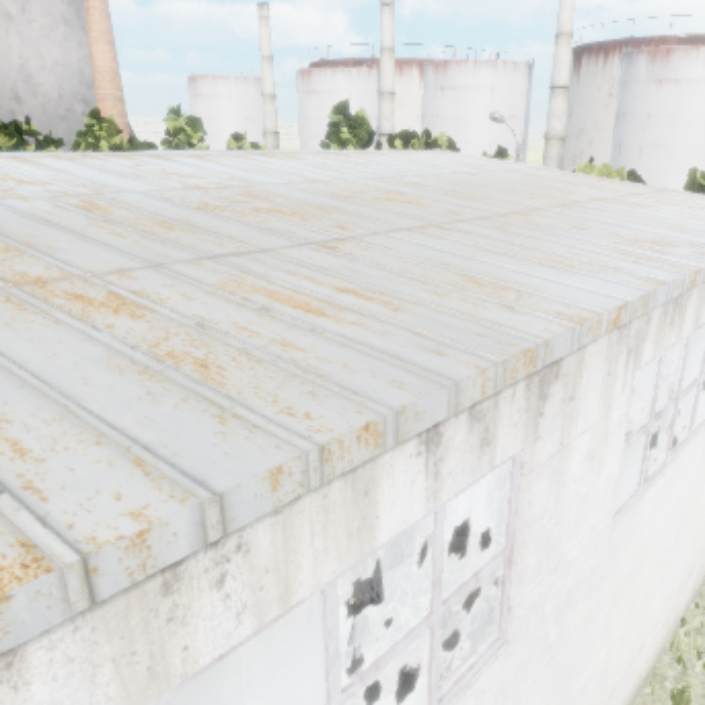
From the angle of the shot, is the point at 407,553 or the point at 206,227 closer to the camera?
the point at 206,227

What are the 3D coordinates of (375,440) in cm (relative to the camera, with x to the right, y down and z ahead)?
(12, 42, 303)

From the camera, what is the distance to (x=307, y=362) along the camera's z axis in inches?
141

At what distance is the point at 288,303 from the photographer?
452cm

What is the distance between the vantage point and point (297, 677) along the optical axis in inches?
464

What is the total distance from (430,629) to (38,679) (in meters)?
3.08

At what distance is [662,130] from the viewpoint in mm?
61967

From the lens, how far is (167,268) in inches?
200

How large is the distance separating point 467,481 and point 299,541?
164cm

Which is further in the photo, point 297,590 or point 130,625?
point 297,590

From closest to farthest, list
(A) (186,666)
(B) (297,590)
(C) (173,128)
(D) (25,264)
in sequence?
(A) (186,666) → (B) (297,590) → (D) (25,264) → (C) (173,128)

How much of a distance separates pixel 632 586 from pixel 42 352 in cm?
850

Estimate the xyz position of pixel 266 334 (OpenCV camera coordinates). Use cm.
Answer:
(-49, -9, 395)

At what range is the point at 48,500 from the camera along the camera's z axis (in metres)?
2.33

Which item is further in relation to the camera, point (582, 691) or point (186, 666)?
point (582, 691)

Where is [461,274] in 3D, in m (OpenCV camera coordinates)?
(0.94, -0.64, 5.56)

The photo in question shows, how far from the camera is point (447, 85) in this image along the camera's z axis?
7718cm

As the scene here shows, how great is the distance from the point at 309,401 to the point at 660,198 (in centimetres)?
1070

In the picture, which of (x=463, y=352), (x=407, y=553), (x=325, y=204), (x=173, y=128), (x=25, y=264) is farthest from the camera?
(x=173, y=128)

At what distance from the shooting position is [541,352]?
4.15 meters

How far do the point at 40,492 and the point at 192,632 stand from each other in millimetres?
1052

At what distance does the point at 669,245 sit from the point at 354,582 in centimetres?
881

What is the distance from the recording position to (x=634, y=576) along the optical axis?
29.1ft
